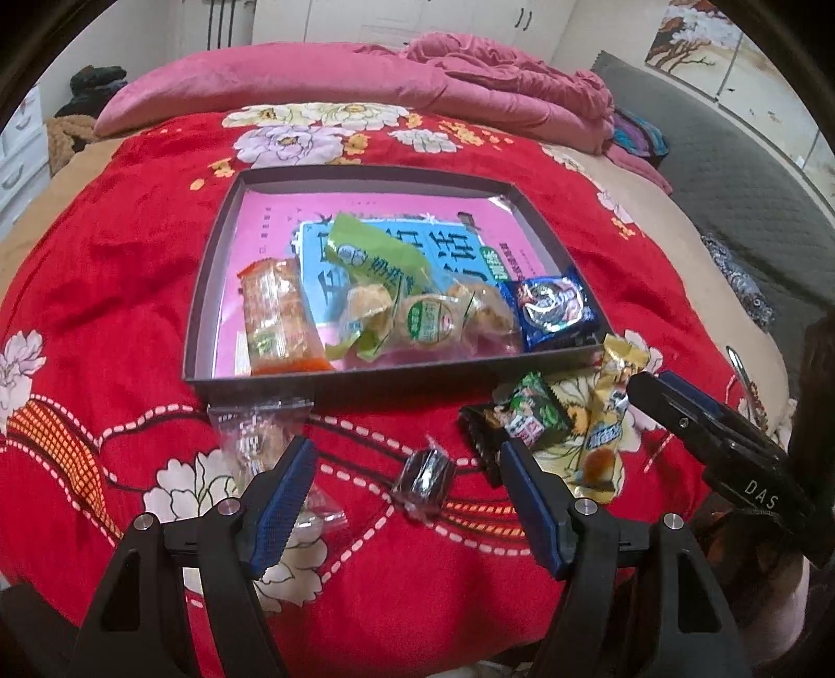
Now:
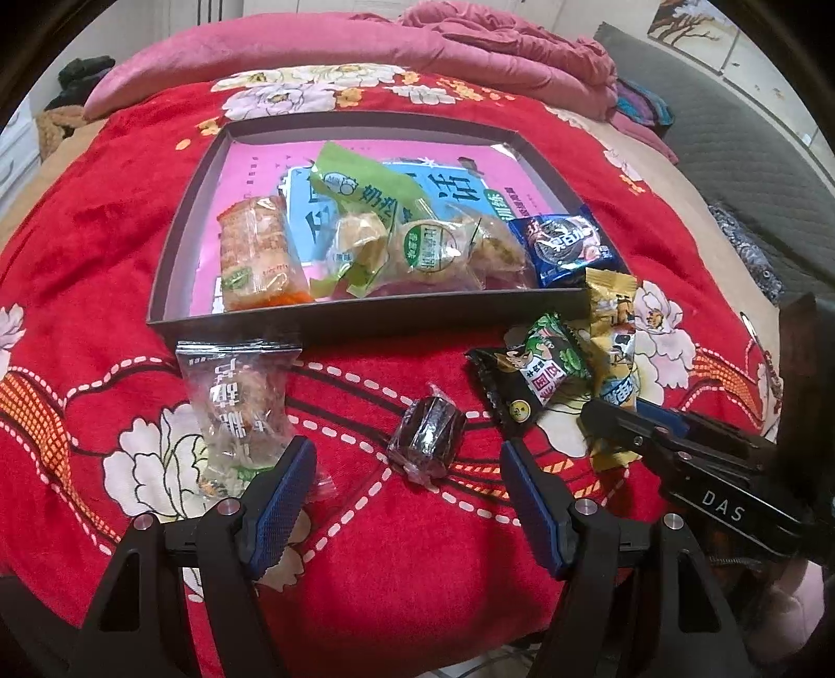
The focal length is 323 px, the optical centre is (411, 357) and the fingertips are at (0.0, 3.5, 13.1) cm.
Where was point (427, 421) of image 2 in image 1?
[425, 469]
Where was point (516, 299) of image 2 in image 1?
[504, 362]
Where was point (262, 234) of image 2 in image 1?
[282, 300]
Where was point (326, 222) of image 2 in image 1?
[337, 284]
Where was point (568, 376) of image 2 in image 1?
[545, 430]
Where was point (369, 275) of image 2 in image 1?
[376, 340]
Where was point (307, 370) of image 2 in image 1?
[323, 423]
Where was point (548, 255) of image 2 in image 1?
[535, 318]
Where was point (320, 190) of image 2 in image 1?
[333, 260]
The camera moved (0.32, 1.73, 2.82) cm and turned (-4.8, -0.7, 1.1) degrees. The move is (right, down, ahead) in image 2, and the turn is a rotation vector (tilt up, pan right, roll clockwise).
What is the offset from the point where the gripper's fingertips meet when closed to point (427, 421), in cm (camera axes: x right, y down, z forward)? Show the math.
Match in image 1: (425, 469)
Lens distortion: too large to triangulate
Depth ≈ 13.4 cm
Right of the camera = (x − centre x) × depth / focal length = (427 − 411) × 13.4 / 323 = 0.7 cm
Down from the camera = (y − centre y) × depth / focal length = (421 − 357) × 13.4 / 323 = 2.7 cm
Offset = (right, down, depth) − fingertips = (0.7, 2.7, 13.4) − (0.0, 3.5, 13.1) = (0.7, -0.8, 0.3) cm
Would closing now pinch that exact spot? maybe
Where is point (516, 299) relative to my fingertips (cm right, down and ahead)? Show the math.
Match in image 1: (504, 362)
Lens distortion: too large to triangulate
Depth ≈ 16.2 cm
Right of the camera ≈ 5.6 cm
Down from the camera ≈ -3.1 cm
Offset = (right, down, depth) − fingertips = (5.6, -3.1, 16.2) − (0.0, 3.5, 13.1) = (5.6, -6.6, 3.1) cm
Would closing now pinch that exact spot? no
